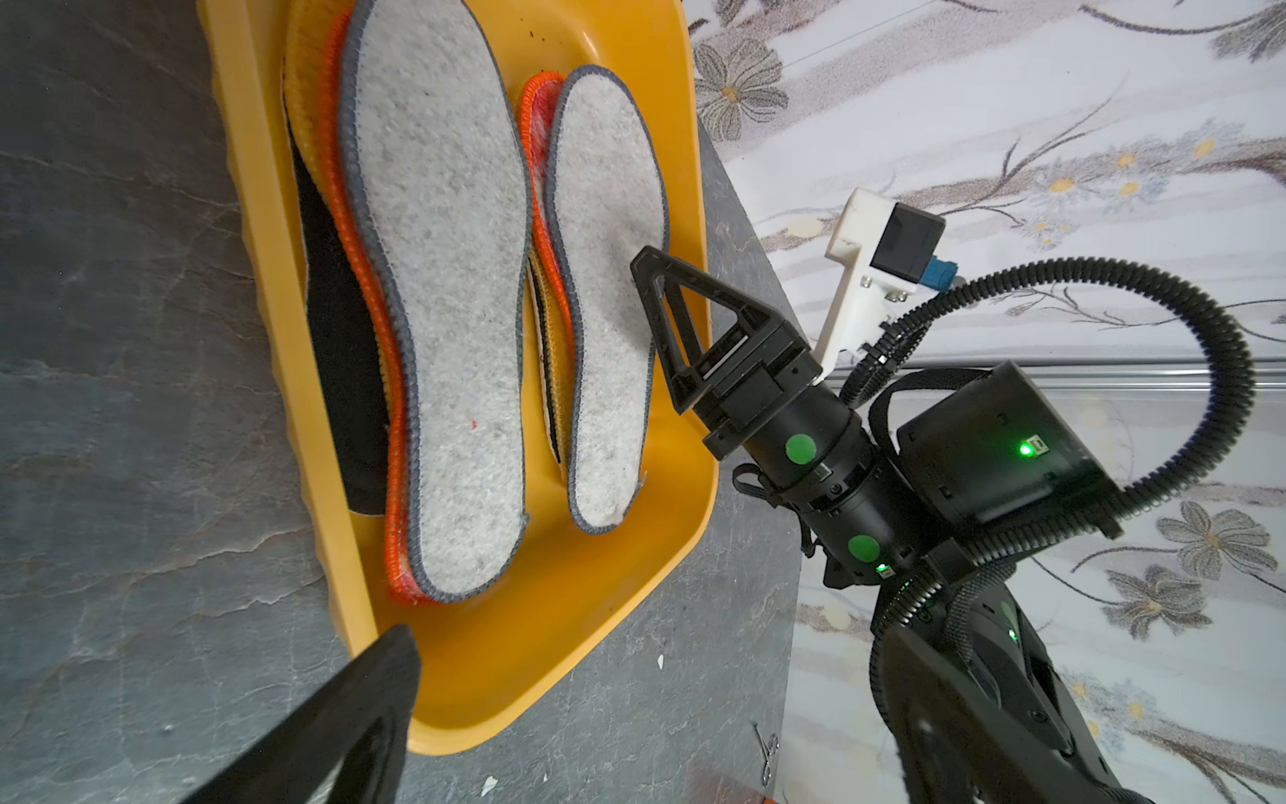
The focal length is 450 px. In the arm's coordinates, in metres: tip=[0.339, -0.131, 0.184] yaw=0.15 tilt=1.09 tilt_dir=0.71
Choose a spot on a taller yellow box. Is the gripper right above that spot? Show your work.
Taller yellow box: pixel (502, 643)
Where the gripper would land: (305, 533)
Offset right in the picture ≈ 0.065 m
Offset up in the picture ≈ -0.058 m
Picture right, in the arm's axes = (cos(yaw), sin(yaw)) = (cos(0.15), sin(0.15)) = (0.989, 0.149)
Picture up, in the arm's axes = (-sin(yaw), cos(yaw)) = (-0.149, 0.989)
Move = offset right × picture right + offset up × picture up = 0.065 × (0.989, 0.149) + (-0.058) × (-0.149, 0.989) = (0.073, -0.048) m
Target = tip + move = (0.339, -0.131) + (0.073, -0.048) = (0.412, -0.179) m
Distance to move = √(0.073² + (-0.048)²) = 0.087 m
Lined up (within 0.02 m)? 0.087 ≥ 0.02, so no
